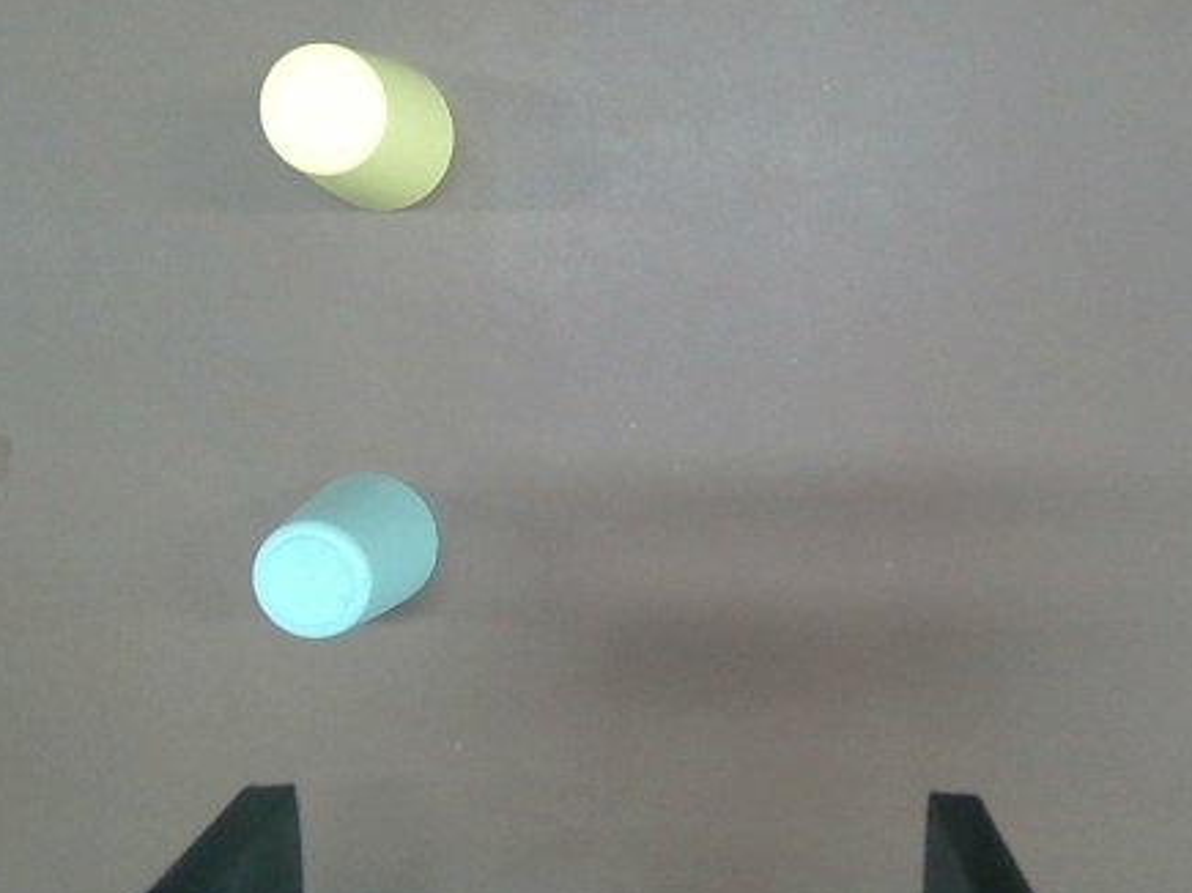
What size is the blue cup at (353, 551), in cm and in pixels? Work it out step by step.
True size ≈ 10.1 cm
Edge pixels: (268, 616), (424, 499)
Size in pixels = √((424 − 268)² + (616 − 499)²) = 195 px
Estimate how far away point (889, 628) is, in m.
0.57
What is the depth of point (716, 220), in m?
0.55
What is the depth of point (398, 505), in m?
0.54
